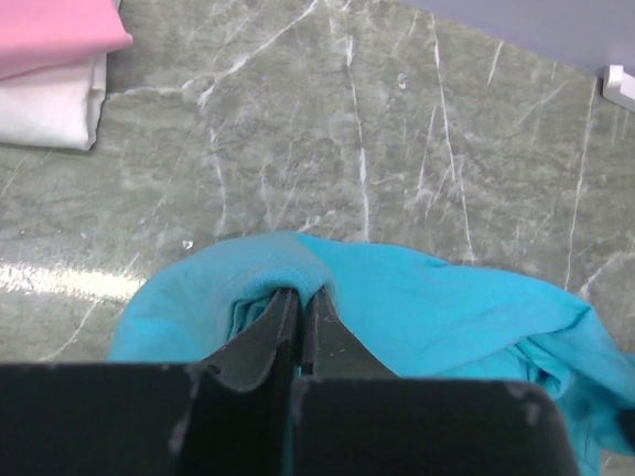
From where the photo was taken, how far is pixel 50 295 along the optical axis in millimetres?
282

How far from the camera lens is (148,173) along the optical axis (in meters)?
0.317

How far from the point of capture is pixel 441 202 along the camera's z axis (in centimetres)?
40.7

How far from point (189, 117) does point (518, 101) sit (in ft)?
1.149

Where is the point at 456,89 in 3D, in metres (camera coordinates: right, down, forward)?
(0.142, -0.151, 0.437)

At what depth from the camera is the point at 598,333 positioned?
1.218 ft

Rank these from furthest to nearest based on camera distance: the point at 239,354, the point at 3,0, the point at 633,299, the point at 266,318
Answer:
the point at 633,299 → the point at 3,0 → the point at 266,318 → the point at 239,354

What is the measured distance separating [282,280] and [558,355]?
1.102 feet

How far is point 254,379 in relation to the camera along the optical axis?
7.0 cm

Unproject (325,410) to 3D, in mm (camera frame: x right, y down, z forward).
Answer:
(1, 13, 32)

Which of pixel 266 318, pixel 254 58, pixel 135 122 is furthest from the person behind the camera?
pixel 254 58

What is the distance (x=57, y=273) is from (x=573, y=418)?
44.5 centimetres

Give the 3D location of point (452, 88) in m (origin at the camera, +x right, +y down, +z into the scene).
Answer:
(0.137, -0.152, 0.436)

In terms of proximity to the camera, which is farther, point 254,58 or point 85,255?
point 254,58

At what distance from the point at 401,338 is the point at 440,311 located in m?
0.043

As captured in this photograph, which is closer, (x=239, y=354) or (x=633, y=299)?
(x=239, y=354)

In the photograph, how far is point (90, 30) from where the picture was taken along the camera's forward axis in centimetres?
26.3

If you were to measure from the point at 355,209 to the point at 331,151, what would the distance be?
0.180ft

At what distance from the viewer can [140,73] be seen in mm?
327

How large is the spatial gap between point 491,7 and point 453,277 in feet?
0.927

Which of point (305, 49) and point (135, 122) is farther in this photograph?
point (305, 49)

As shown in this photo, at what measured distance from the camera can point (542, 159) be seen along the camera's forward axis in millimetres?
465

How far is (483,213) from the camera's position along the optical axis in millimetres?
423
